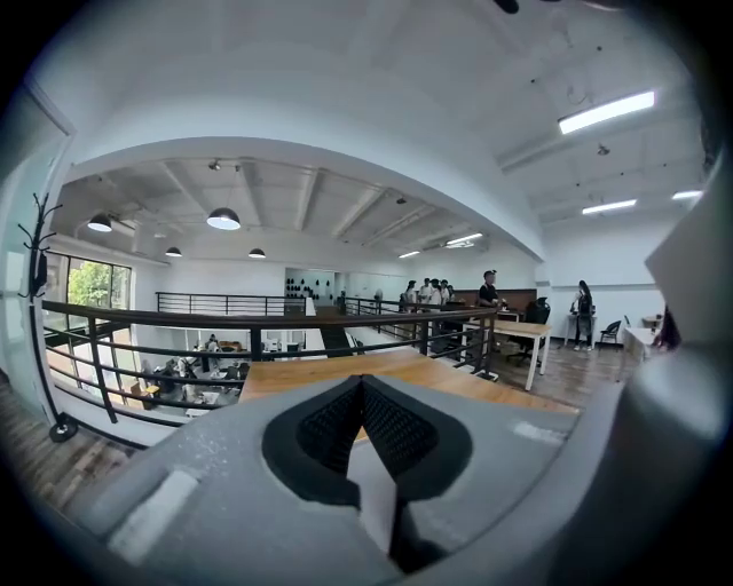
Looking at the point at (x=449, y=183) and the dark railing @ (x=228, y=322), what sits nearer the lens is the dark railing @ (x=228, y=322).
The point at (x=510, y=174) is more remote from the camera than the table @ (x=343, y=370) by 1.53 m.
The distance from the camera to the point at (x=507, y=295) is 4.75 m.
